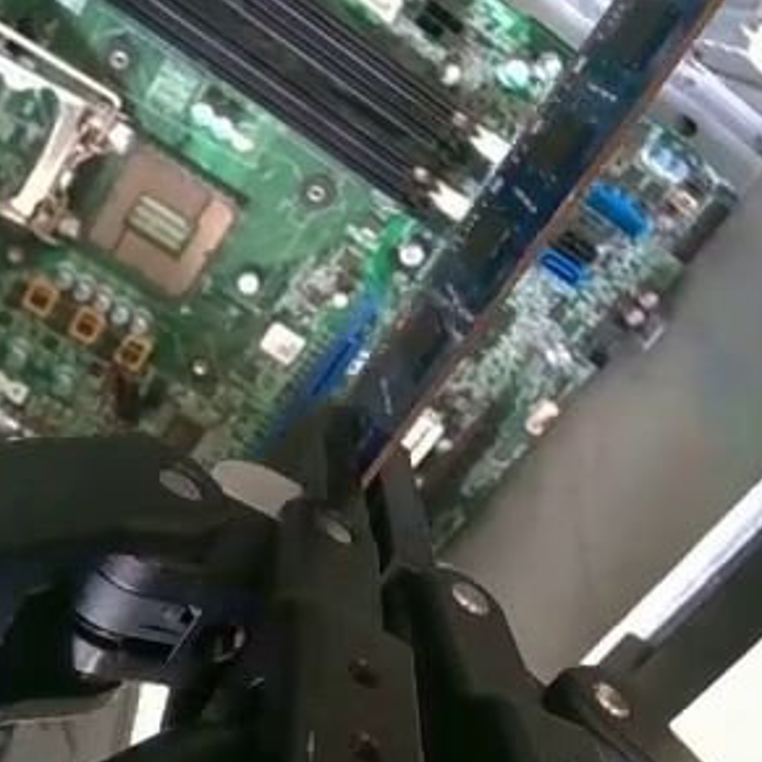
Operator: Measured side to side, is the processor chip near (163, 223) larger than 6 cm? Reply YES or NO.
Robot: NO
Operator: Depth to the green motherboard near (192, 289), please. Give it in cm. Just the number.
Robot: 36.1
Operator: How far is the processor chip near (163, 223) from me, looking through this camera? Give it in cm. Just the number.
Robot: 35.0
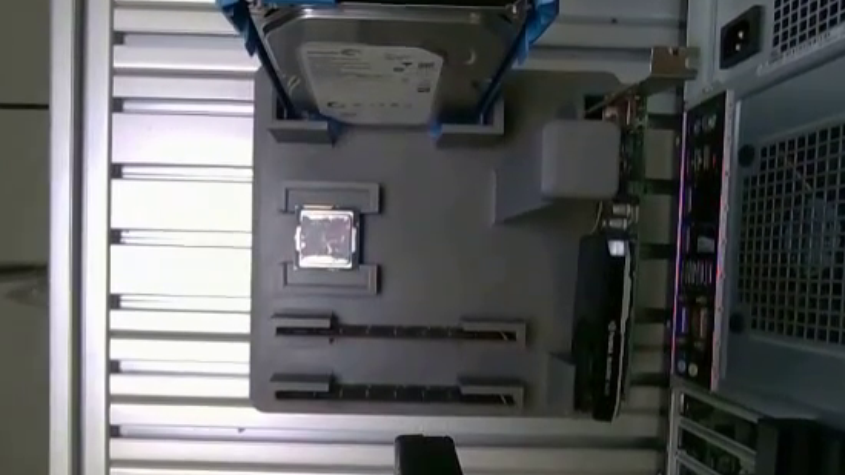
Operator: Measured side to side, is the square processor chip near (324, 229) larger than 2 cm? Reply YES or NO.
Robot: YES
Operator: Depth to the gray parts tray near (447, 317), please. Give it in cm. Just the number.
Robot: 36.1
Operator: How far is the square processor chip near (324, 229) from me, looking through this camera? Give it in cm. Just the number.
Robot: 34.7
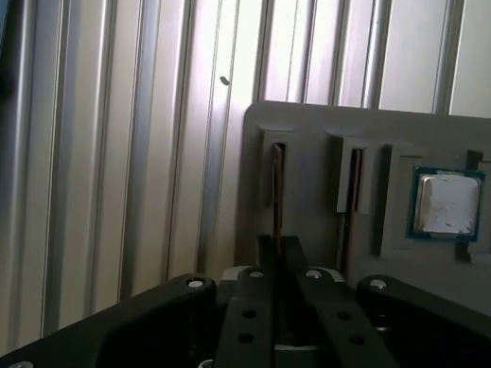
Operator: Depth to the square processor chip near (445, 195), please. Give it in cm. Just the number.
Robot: 18.6
